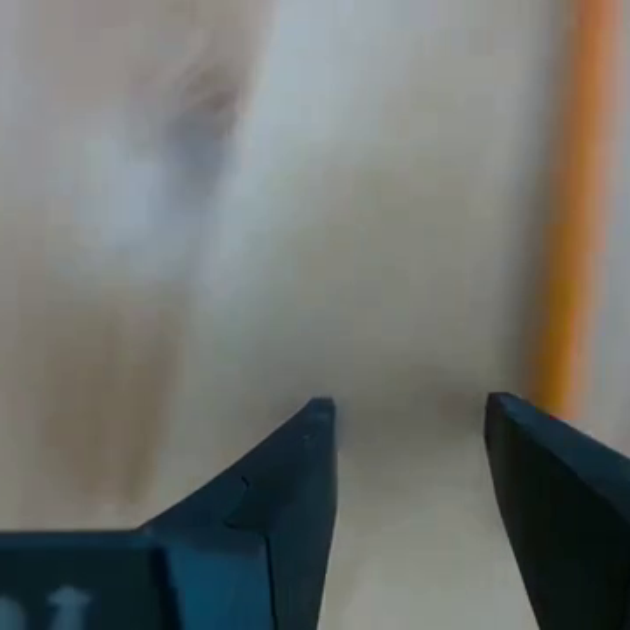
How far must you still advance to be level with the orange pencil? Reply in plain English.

Around 1.4 centimeters to go.

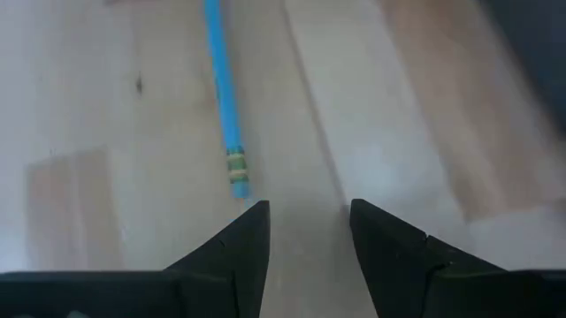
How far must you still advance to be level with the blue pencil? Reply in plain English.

Around 5.5 centimeters to go.

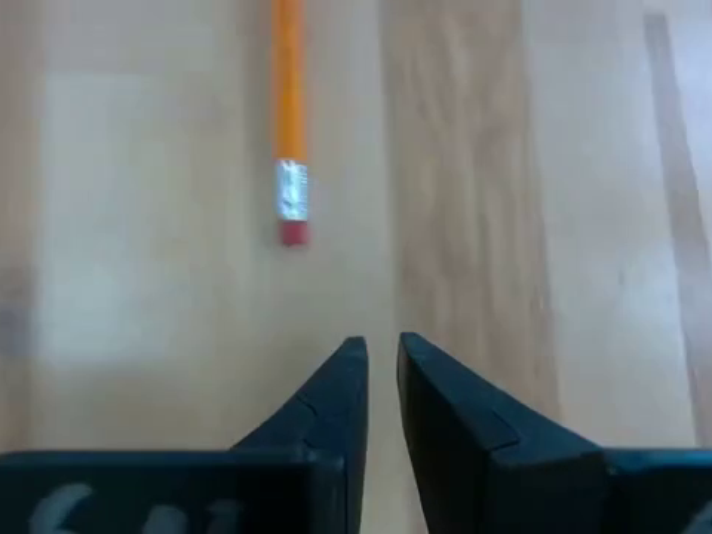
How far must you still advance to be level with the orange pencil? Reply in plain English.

Around 2.6 centimeters to go.

